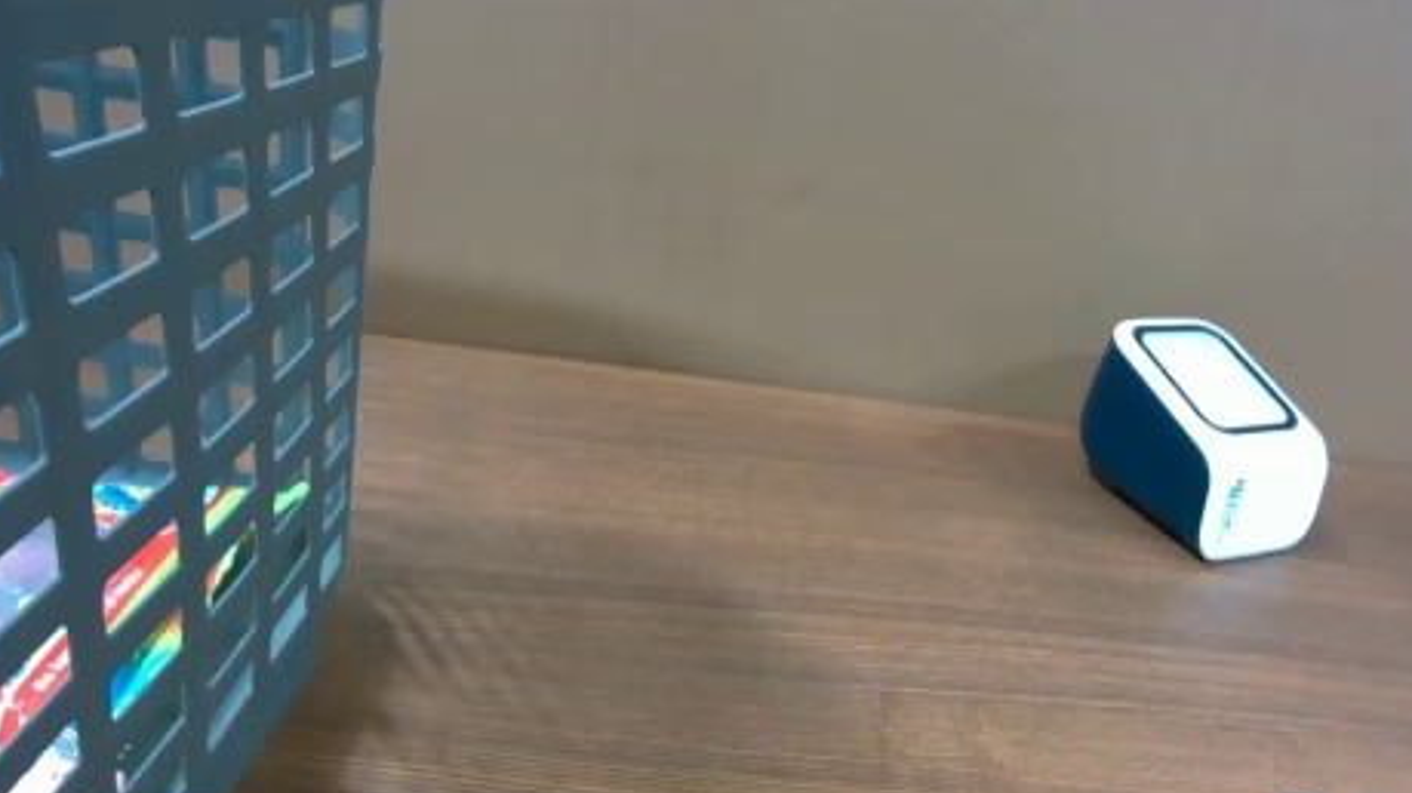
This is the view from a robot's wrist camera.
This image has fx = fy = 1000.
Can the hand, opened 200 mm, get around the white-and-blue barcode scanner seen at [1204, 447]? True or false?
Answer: true
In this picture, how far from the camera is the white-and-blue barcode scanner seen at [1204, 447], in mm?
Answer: The camera is 492 mm from the white-and-blue barcode scanner seen at [1204, 447].
